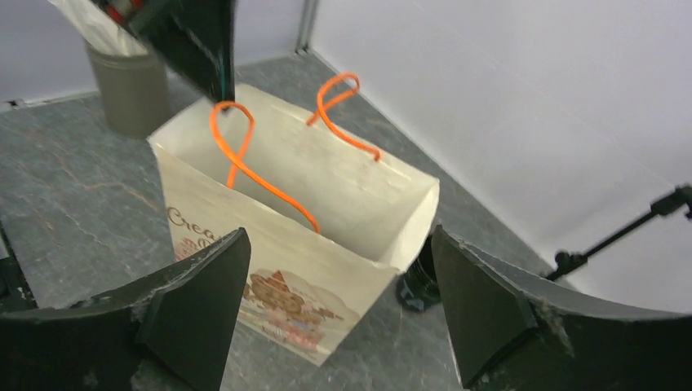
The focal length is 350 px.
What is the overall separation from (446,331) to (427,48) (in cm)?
55.2

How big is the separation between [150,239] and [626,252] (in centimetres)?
76.8

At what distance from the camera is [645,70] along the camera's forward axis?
0.51 meters

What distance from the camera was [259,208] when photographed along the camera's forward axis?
0.26 m

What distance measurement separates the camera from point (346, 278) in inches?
10.93

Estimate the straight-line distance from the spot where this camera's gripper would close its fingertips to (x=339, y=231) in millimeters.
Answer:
273

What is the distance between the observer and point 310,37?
95.8 centimetres

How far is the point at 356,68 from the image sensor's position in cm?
88.5

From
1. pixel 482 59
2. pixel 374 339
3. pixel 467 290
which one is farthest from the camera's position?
pixel 482 59

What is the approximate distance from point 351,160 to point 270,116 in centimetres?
9.1

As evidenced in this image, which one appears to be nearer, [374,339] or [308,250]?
[308,250]

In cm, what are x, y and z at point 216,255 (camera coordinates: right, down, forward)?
(-3.9, 1.8, 10.8)

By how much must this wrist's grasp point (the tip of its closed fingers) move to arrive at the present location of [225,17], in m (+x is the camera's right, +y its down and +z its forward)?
(-0.075, -0.132, 0.076)

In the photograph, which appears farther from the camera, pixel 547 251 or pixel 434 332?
pixel 547 251

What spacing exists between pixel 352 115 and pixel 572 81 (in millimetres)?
427

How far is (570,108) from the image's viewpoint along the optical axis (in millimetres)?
589

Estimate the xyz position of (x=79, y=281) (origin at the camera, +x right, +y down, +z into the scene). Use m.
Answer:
(-0.331, 0.106, 0.437)

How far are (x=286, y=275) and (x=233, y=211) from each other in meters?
0.08

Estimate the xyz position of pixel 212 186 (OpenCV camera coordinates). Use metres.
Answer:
(-0.099, -0.007, 0.265)

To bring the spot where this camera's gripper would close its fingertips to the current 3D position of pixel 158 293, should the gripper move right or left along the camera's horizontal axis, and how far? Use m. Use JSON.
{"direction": "left", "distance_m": 0.040}

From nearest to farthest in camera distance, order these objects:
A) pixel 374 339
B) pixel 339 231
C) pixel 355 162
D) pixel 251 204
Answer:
pixel 251 204 < pixel 355 162 < pixel 339 231 < pixel 374 339

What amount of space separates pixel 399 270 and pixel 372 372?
278 millimetres

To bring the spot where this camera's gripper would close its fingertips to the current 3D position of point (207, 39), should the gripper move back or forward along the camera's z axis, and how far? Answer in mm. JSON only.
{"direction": "forward", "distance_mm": 77}

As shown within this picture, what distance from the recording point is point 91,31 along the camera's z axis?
46.8cm

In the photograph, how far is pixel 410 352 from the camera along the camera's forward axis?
19.59 inches

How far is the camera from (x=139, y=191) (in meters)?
0.54

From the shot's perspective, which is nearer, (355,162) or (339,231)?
(355,162)
